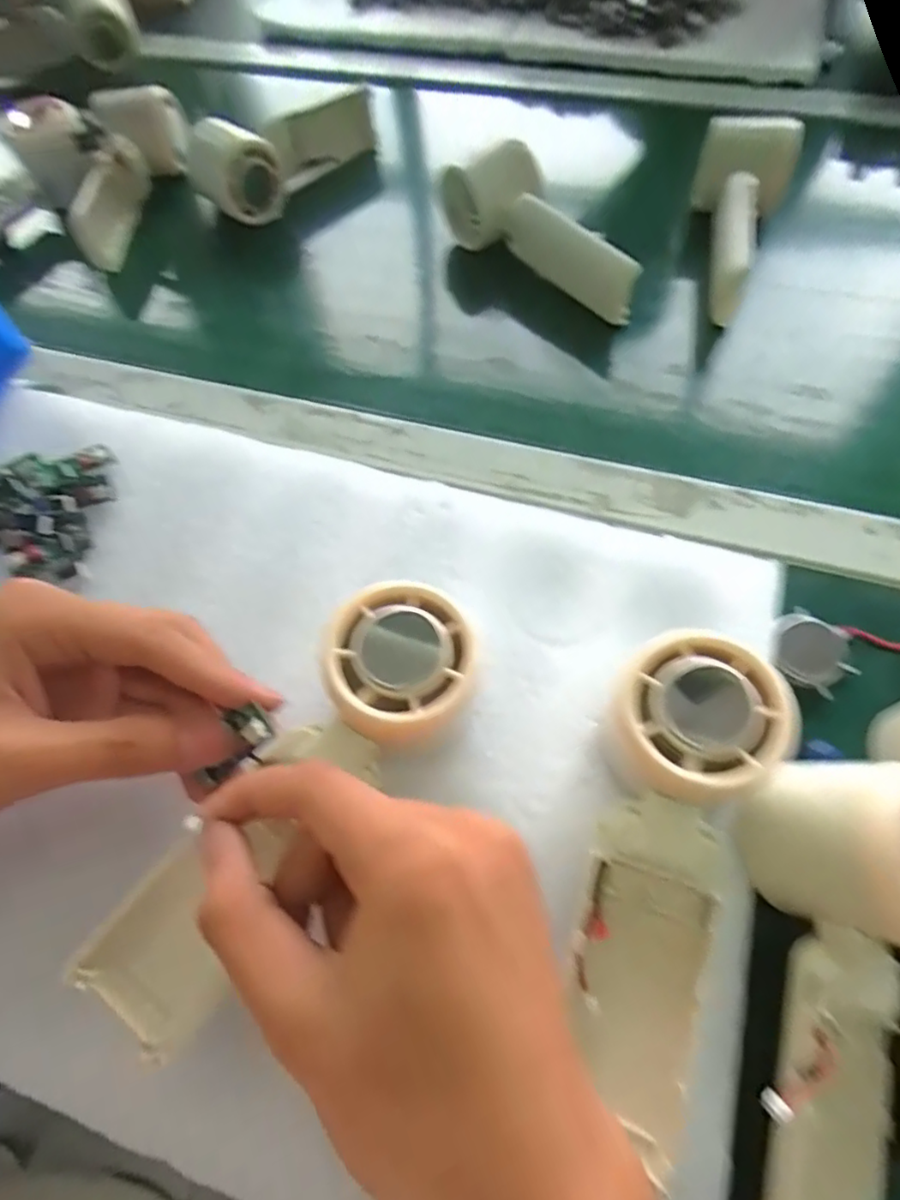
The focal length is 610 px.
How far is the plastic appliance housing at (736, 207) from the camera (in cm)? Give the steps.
Endpoints: (776, 117), (714, 326)
Physical size ≈ 14.4 cm
Size in the image = √((776 - 714)² + (326 - 117)²) = 218 px
Depth = focal length × physical size / size in the image = 610 × 14.4 / 218 = 40.3 cm
